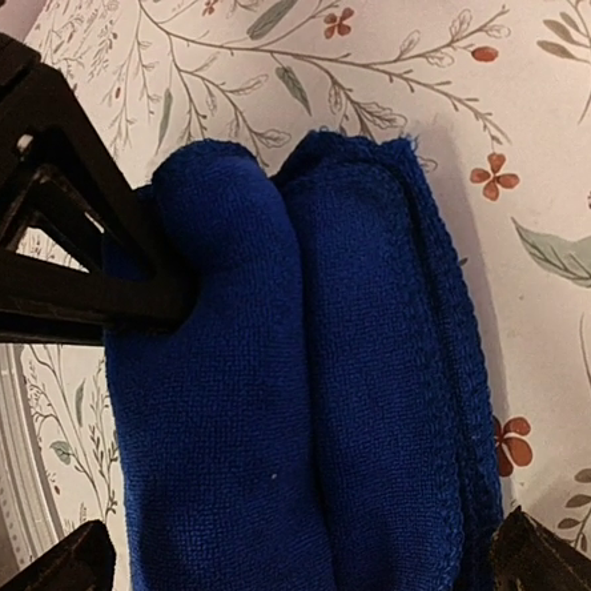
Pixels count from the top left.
The vertical component of the royal blue towel located at 316,395's offset from the gripper axis, in the wrist image, is 2 centimeters up.
In the pointing direction, the distance still to close between the jaws and the royal blue towel located at 316,395 is 4 centimeters.
